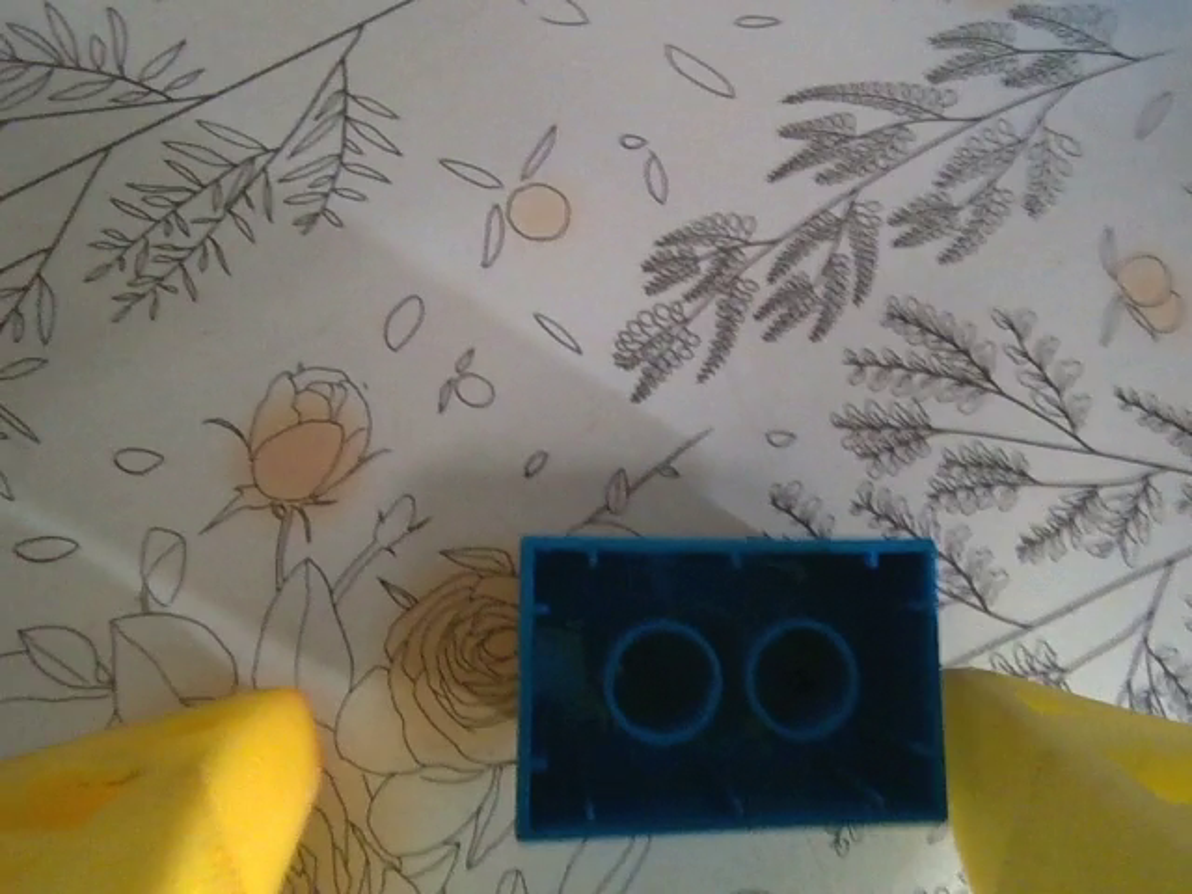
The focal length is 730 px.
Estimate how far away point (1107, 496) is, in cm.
11.2
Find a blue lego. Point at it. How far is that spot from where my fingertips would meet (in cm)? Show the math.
Where the fingertips would meet: at (616, 713), depth ~ 9.4 cm
Blue lego: at (717, 684), depth ~ 8.2 cm
Forward = object depth - fingertip depth = 8.2 - 9.4 = -1.2 cm
Right of the fingertips ~ 1.1 cm
Down from the fingertips ~ -0.8 cm
Total distance = sqrt(forward**2 + right**2 + down**2) = sqrt((-1.2)**2 + 1.1**2 + (-0.8)**2) = 1.8 cm
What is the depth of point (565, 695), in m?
0.092
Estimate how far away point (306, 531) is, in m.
0.098
